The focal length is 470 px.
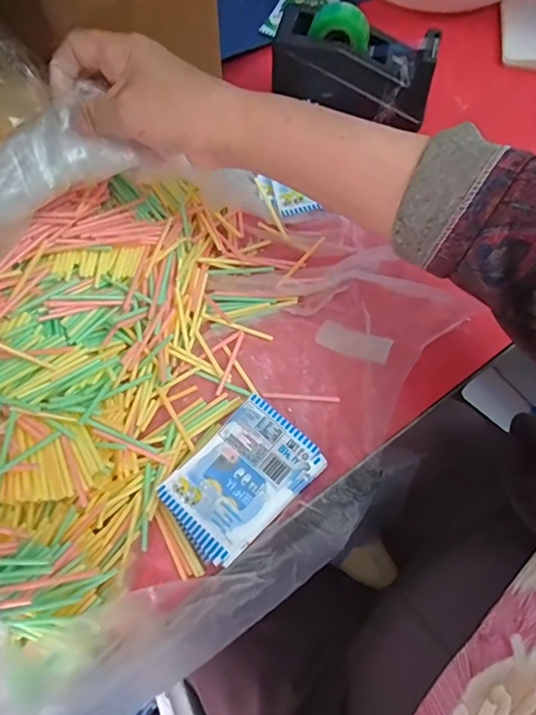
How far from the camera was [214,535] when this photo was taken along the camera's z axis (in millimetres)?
326

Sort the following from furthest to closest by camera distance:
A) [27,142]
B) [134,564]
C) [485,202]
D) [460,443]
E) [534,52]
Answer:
[534,52]
[460,443]
[134,564]
[27,142]
[485,202]

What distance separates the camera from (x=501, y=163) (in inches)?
10.21

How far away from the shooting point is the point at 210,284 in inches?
16.32

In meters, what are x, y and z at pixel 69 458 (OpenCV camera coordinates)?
(-0.139, 0.071, 0.329)

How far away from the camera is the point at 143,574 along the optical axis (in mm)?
333

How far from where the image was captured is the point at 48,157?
0.294m

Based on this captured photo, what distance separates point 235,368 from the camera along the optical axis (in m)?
0.390

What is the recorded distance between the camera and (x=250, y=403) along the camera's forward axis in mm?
364

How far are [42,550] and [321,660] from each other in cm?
24.1

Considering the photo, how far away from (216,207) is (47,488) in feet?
0.926

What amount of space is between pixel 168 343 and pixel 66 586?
18.7cm

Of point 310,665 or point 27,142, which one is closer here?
point 27,142

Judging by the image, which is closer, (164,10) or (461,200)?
(461,200)

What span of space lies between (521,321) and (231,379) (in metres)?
0.214

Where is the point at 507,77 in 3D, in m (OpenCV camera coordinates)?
(0.287, -0.336, 0.561)

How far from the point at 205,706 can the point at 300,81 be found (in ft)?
1.921

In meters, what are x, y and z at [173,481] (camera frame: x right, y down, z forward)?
(-0.069, 0.090, 0.340)

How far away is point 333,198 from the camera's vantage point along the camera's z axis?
301 mm

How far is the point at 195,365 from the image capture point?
0.387m

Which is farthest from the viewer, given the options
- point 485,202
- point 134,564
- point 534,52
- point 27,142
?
point 534,52

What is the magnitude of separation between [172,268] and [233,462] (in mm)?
171

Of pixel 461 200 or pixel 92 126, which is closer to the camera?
pixel 461 200
